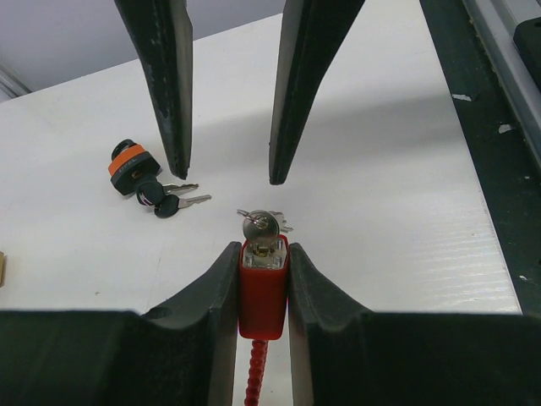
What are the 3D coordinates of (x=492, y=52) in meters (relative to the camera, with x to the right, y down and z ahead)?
(0.192, -0.135, 0.283)

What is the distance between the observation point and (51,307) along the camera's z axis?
0.917 feet

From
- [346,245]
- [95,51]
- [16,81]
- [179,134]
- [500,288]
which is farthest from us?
[16,81]

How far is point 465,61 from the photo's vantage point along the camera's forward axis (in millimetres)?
297

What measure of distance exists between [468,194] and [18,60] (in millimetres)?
730

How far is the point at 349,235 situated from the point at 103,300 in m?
0.202

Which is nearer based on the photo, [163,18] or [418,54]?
[163,18]

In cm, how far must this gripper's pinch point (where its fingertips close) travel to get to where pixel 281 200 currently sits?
11.4

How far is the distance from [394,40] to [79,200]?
1.198 feet

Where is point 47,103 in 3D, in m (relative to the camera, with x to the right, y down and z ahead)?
(-0.360, -0.166, 0.521)

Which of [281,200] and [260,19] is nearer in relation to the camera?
[281,200]

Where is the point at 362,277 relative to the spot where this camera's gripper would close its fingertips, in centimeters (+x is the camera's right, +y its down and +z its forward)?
(6.0, 2.5, 5.7)

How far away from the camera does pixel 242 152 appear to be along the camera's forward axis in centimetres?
30.5

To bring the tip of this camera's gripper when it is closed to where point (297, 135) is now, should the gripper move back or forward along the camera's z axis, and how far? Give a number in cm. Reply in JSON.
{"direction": "back", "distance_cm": 4.5}

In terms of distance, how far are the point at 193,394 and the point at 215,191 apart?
0.233 meters

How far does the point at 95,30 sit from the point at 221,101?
32.4cm

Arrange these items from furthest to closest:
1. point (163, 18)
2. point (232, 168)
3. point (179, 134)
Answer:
point (232, 168) → point (179, 134) → point (163, 18)

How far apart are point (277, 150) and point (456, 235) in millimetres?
149

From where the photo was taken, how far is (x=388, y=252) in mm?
209

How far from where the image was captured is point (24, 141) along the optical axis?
47.6cm

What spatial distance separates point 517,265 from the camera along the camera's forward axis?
7.67 inches

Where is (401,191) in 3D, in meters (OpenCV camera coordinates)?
(0.090, -0.011, 0.229)

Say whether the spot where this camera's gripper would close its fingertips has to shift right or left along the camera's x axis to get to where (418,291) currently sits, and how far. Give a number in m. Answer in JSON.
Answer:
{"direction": "right", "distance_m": 0.089}

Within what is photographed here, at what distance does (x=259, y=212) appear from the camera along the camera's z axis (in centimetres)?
12.8

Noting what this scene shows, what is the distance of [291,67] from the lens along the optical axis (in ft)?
0.294

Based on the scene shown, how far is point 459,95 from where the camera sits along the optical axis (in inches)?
10.97

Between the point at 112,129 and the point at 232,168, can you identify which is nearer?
the point at 232,168
